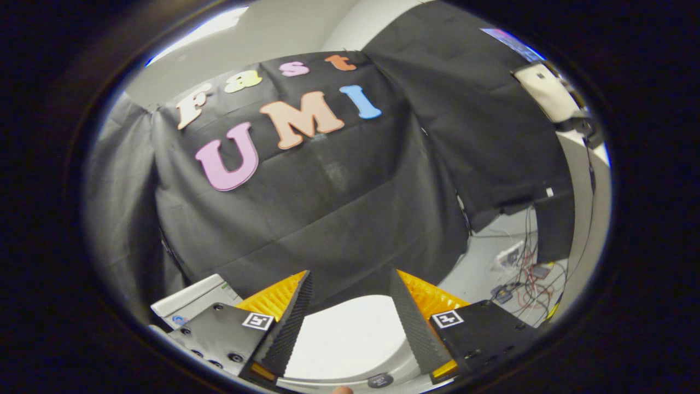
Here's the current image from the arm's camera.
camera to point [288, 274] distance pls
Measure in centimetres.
63.5 centimetres
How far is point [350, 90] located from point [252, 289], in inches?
48.7 inches
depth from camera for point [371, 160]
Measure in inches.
32.3 inches
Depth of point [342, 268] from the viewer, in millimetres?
706 millimetres
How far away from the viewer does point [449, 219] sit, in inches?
37.1 inches
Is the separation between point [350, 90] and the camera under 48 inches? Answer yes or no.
yes
